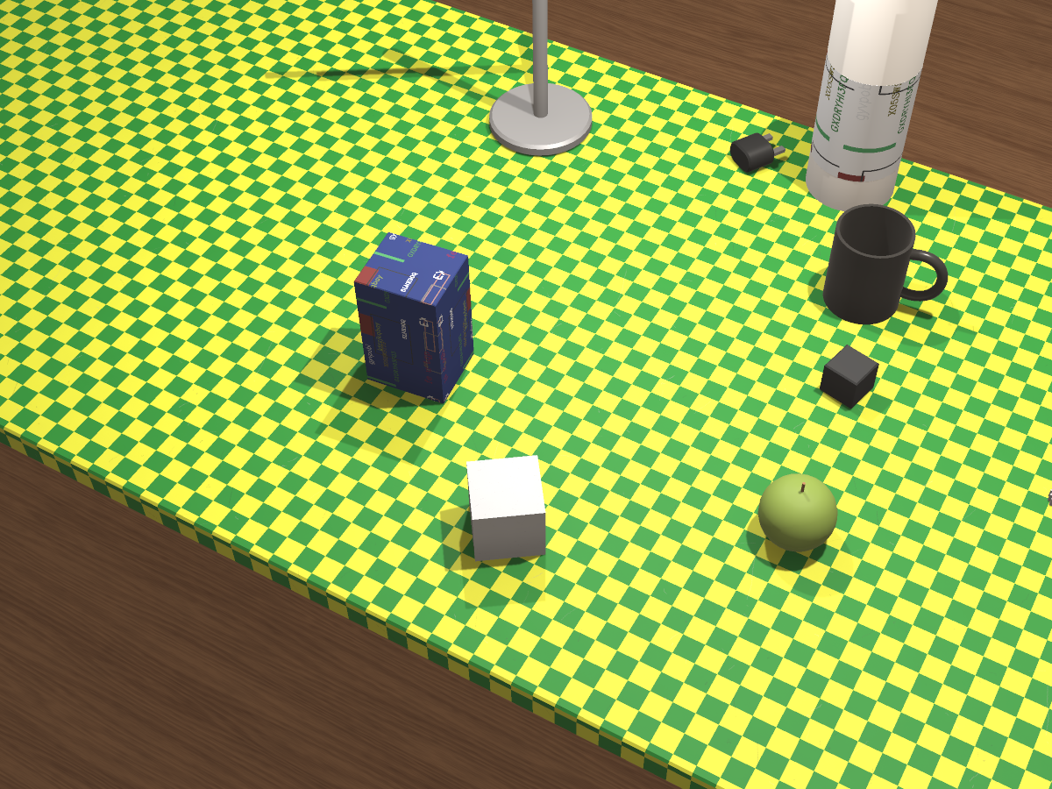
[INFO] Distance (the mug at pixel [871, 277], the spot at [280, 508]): 56cm
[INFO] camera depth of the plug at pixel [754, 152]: 150cm
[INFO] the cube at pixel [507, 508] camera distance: 117cm
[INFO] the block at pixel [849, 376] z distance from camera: 129cm
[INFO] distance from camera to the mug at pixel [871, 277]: 133cm
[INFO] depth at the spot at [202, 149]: 155cm
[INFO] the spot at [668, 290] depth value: 141cm
